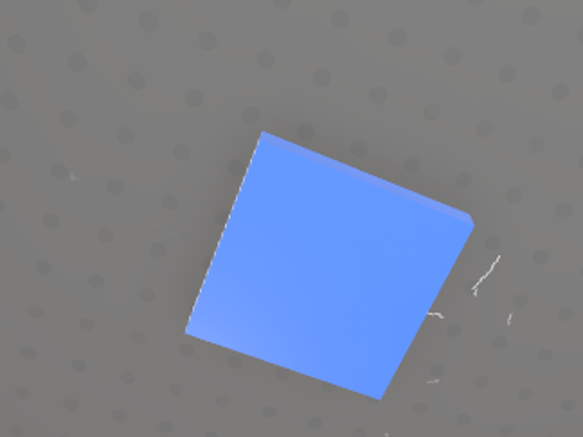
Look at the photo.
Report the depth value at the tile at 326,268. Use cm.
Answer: Approximately 21.2 cm.
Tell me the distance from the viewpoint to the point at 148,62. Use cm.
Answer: Approximately 20.1 cm.
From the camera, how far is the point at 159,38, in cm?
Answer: It's roughly 19.9 cm from the lens.
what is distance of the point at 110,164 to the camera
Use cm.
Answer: 21.2 cm from the camera.
